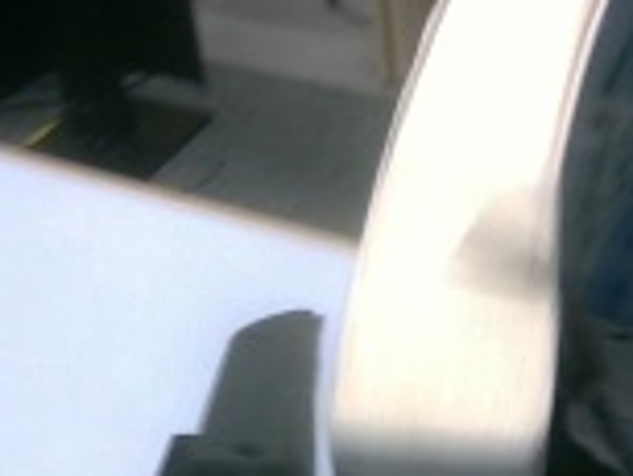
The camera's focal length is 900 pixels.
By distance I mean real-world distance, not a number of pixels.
est. distance the spot at pixel (266, 308) to the spot at pixel (84, 275): 113 mm.
the spot at pixel (84, 275) camera distance: 511 mm.
distance from camera to the spot at pixel (22, 271): 520 mm.
